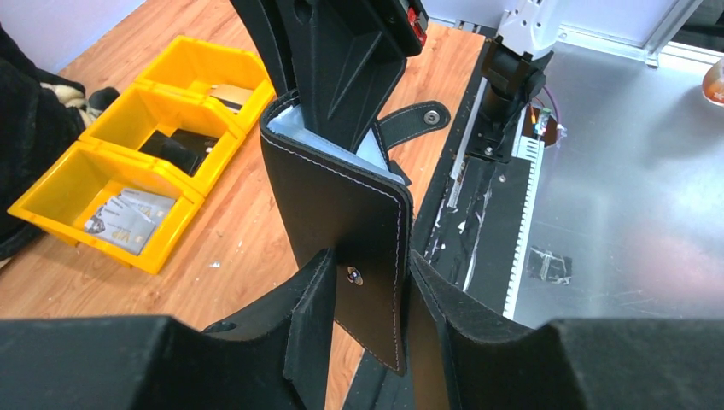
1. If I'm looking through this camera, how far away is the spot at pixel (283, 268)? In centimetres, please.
roughly 48.9 cm
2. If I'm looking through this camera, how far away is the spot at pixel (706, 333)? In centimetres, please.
roughly 3.3 cm
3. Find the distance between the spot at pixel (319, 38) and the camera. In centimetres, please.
roughly 15.2 cm
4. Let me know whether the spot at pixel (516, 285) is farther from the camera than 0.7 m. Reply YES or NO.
NO
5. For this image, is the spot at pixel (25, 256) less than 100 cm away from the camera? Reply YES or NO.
YES
